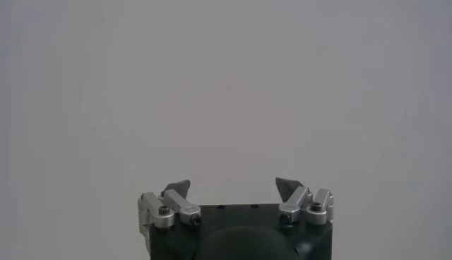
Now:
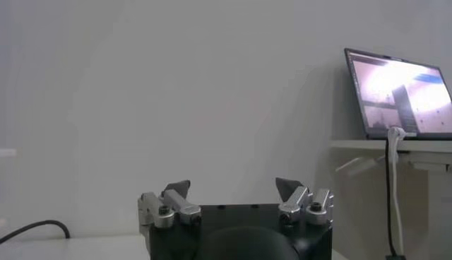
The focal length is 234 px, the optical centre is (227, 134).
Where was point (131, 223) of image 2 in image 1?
out of view
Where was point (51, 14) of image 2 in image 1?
[129, 132]
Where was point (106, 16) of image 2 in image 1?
[184, 133]
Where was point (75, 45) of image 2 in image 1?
[146, 166]
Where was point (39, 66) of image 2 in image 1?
[108, 188]
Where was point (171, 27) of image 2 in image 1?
[257, 146]
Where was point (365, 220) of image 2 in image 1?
out of view
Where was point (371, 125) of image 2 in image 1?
out of view
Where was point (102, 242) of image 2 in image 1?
out of view
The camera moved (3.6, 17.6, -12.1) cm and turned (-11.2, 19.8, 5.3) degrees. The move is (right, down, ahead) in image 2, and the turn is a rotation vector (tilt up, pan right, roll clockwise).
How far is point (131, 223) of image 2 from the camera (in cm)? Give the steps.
Same point in image 1: out of view, so can't triangulate
Depth ~ 48.7 cm
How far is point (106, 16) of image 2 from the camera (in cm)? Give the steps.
Same point in image 1: (184, 133)
Lens distortion: small
Without the rotation = (184, 133) rotated by (11.2, -19.8, -5.3) degrees = (86, 92)
Disparity in y = 92 - 16 = 76 px
Pixels from centre = 92 - 134 = -42 px
Depth = (focal length * move down - pixels from centre * move ahead) / disparity = (234 * 17.6 - (-42) * (-12.1)) / 76 = (4118.4 - 508.2) / 76 = 3610.2 / 76 = 47.5 cm
